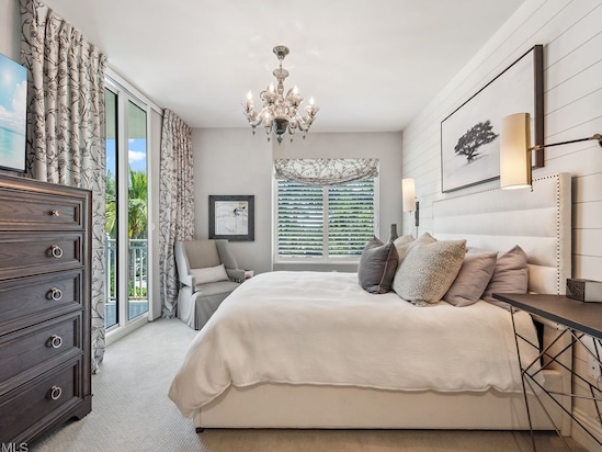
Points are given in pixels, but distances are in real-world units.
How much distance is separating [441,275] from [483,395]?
661mm

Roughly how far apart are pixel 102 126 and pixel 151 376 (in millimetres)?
2154

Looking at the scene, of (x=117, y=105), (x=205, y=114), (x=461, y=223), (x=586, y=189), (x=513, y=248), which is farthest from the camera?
(x=205, y=114)

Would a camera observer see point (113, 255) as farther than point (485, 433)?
Yes

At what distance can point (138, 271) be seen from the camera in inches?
159

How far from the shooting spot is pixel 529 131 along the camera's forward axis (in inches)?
63.7

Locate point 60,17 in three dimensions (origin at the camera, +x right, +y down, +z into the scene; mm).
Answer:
(-1731, -1507, 2389)

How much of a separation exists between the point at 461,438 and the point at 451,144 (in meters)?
2.50

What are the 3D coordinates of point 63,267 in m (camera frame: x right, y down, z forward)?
(-1.31, 0.23, 1.81)

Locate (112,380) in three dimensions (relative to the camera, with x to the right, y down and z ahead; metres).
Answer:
(-1.44, 1.17, 2.51)

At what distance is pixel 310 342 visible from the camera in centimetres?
177

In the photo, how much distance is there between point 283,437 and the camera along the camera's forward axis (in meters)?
1.79

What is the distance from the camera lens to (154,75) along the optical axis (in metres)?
3.26

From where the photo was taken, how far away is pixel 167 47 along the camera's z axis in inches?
108

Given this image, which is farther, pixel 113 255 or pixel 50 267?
pixel 113 255

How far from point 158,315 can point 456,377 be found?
3.61m

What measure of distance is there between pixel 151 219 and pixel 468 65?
3756 mm

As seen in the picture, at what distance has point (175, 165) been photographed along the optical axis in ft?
14.5

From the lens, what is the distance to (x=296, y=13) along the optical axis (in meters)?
2.27

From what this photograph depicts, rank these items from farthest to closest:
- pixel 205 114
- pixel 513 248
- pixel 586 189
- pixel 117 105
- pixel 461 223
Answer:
pixel 205 114 → pixel 117 105 → pixel 461 223 → pixel 513 248 → pixel 586 189

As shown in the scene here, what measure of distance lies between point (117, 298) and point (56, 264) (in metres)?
1.91

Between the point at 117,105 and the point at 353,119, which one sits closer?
the point at 117,105

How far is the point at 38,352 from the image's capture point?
166 cm
